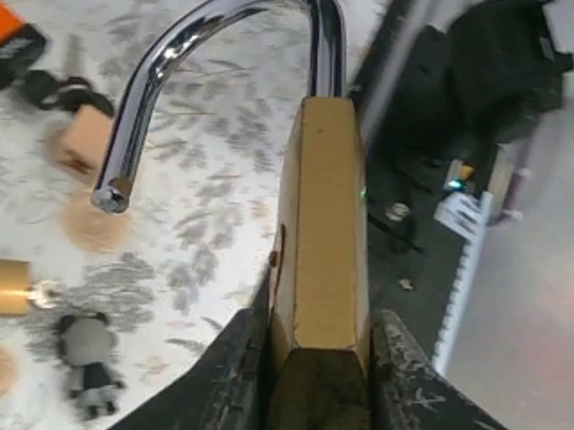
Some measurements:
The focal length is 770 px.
Looking at point [40, 58] and point [422, 176], the camera sits closer to point [40, 58].
A string stretched from point [422, 176] to point [443, 262] would measure 6.8 cm.
Along the camera's viewing axis, point [155, 4] is 53.8 cm out.
Point [40, 58] lies at a distance from point [280, 162] of about 17.0 cm.
Of point [443, 262] and point [506, 31], the one nearer the lens is point [506, 31].
Point [280, 162] has a depth from the camera of 54.4 cm.
Point [140, 2] has a depth from the camera of 53.2 cm.
